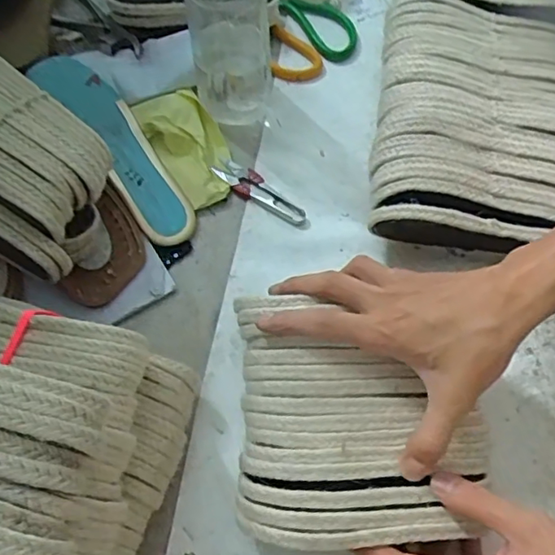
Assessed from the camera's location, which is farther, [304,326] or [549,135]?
[549,135]

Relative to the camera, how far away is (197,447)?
44.9 cm

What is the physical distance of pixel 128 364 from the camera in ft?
1.185

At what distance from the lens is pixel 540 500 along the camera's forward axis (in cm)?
42.4

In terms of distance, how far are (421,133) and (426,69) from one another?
0.067 meters

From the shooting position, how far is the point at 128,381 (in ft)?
1.182

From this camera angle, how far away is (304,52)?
60.2 centimetres

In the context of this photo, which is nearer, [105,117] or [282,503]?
[282,503]

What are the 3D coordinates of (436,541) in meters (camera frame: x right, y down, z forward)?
(0.100, 0.166, 0.373)

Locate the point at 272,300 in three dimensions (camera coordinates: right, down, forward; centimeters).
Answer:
(-0.4, 1.7, 42.7)

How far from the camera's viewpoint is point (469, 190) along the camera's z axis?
460mm

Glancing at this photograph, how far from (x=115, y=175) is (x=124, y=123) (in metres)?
0.061

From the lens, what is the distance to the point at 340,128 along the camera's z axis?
56.3 centimetres

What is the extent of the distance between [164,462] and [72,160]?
9.00 inches

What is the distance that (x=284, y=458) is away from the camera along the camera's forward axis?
1.255ft

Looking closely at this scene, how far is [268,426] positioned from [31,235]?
0.721ft

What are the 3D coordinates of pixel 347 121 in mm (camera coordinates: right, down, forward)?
(66, -149, 565)

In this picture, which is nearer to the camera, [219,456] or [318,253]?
[219,456]

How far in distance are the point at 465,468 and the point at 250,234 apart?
0.832 feet

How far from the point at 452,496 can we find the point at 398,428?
5.3 centimetres

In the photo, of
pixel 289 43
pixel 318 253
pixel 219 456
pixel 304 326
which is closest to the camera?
pixel 304 326

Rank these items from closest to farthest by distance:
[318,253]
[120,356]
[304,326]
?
[120,356]
[304,326]
[318,253]

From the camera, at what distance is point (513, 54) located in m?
0.520
